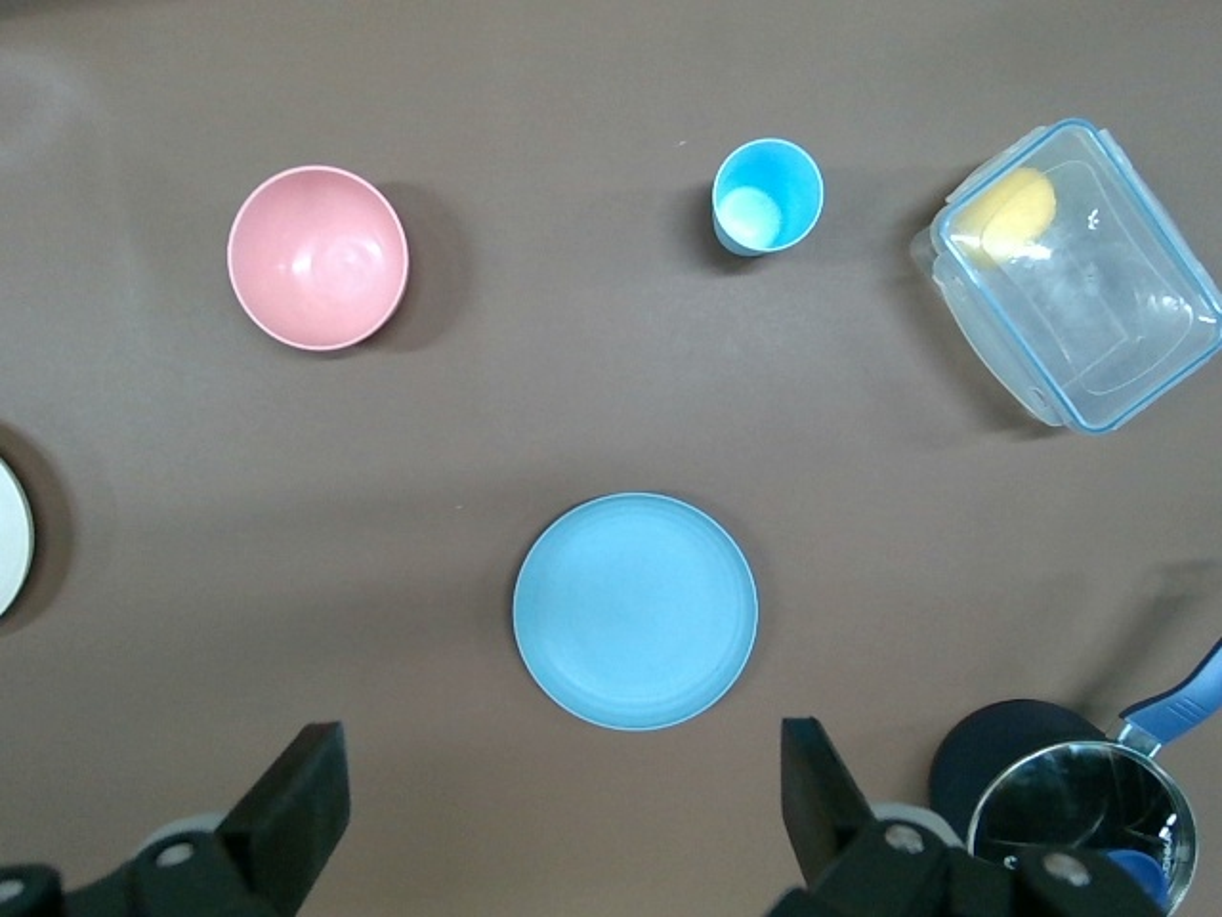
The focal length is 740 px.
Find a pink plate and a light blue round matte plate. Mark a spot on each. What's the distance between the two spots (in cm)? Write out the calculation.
Pink plate: at (316, 237), depth ~ 58.7 cm
Light blue round matte plate: at (634, 597), depth ~ 62.3 cm
Difference in the image plane ~ 38.8 cm
Depth difference = 62.3 - 58.7 = 3.6 cm
Straight-line distance = sqrt(difference in the image plane**2 + depth difference**2) = sqrt(38.8**2 + 3.6**2) = 39.0 cm
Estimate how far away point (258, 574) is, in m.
0.63
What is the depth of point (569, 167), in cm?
59.3
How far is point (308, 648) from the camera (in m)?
0.64
